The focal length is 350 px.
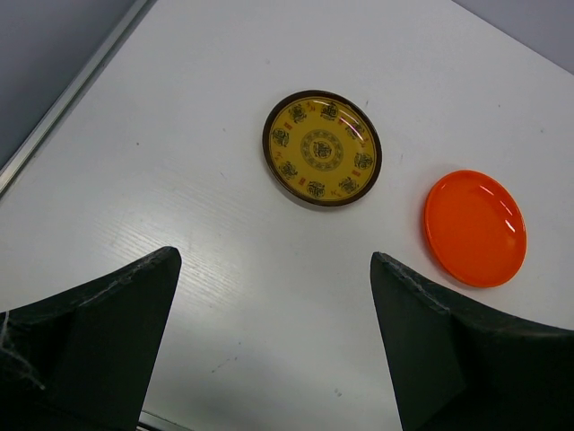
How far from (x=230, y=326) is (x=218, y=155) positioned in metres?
0.187

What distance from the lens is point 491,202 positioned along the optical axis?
467 mm

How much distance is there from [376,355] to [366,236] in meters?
0.134

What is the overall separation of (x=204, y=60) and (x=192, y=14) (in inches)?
2.65

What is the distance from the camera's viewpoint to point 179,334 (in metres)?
0.346

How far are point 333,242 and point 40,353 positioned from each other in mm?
355

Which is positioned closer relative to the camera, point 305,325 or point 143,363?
point 143,363

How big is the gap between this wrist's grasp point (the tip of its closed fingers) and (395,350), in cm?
6.0

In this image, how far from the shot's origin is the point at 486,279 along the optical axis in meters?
0.434

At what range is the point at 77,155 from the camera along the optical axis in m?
0.364

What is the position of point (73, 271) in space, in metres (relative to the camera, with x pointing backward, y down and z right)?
(-0.337, 0.051, -0.206)

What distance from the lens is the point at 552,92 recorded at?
562 millimetres

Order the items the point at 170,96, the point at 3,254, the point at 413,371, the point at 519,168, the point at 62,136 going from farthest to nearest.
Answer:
the point at 519,168 > the point at 170,96 > the point at 62,136 > the point at 3,254 > the point at 413,371

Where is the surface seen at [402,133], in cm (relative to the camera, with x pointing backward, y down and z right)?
(-47.0, -11.4, 15.4)

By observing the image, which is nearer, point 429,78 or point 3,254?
point 3,254

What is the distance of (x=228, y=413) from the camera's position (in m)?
0.339

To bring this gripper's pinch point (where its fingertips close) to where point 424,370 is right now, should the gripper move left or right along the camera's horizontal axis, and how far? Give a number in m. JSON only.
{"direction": "right", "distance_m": 0.041}

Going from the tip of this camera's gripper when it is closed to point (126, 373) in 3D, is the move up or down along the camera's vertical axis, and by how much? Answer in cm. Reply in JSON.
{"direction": "down", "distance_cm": 3.0}

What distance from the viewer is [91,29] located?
405 millimetres

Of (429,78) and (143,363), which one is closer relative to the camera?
(143,363)

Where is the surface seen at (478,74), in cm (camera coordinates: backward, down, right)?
(-53.2, -21.9, 29.2)

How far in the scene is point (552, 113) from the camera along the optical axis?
1.806 ft

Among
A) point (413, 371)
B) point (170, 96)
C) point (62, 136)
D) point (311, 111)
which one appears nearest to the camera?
point (413, 371)

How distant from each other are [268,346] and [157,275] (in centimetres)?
26.2

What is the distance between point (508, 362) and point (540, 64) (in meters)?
0.699

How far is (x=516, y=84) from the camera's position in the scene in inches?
21.52

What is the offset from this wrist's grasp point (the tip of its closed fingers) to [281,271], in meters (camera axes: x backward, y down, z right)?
(-0.236, 0.041, 0.000)
